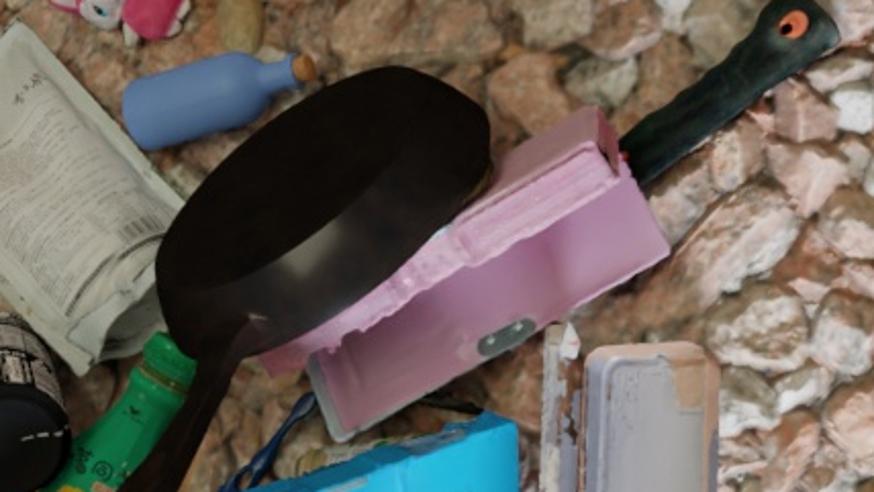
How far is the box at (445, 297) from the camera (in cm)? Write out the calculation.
Edges: (270, 372), (625, 159)
Actual size ≈ 23.9 cm
Apparent size = √((625 - 270)² + (372 - 159)²) = 414 px
Focal length ≈ 1870 px
Distance from the camera = focal length · actual size / apparent size = 1870 · 23.9 / 414 = 108.0 cm
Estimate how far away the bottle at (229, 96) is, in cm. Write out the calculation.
Edges: (122, 121), (315, 66)
Actual size ≈ 13.1 cm
Apparent size = √((315 - 122)² + (121 - 66)²) = 201 px
Distance from the camera = focal length · actual size / apparent size = 1870 · 13.1 / 201 = 121.9 cm
